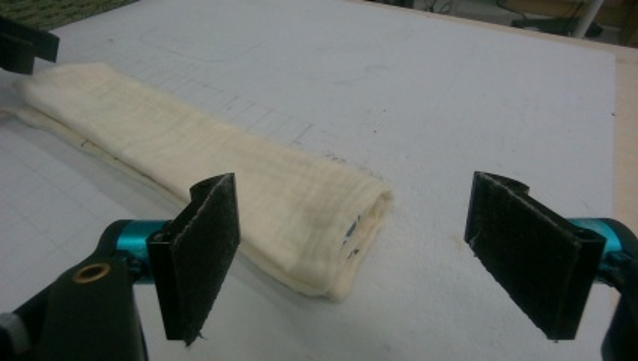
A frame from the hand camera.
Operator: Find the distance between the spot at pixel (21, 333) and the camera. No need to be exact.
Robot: Approximately 6 cm.
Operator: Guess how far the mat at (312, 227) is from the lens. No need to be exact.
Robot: Approximately 16 cm.
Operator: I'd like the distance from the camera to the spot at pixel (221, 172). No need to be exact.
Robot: Approximately 20 cm.
